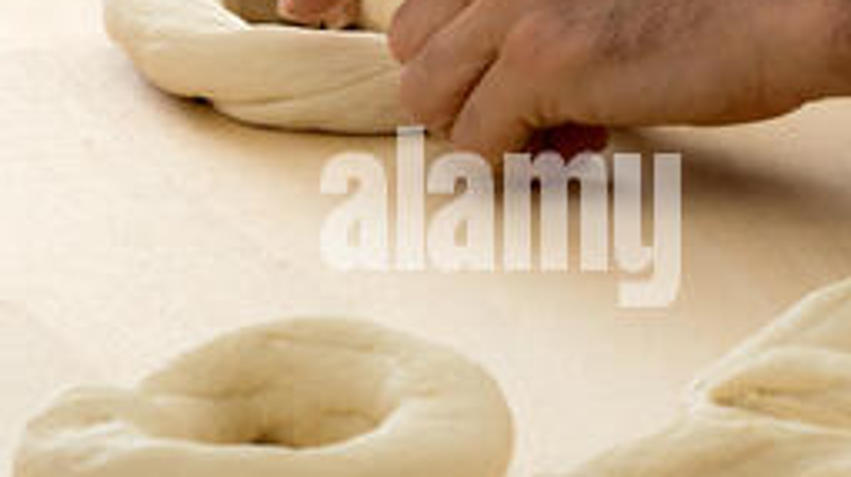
**what depth is the bagel-shaped dough at (275,445) at
Tell me briefly.**
The camera sees the bagel-shaped dough at (275,445) at a depth of 94.1 cm.

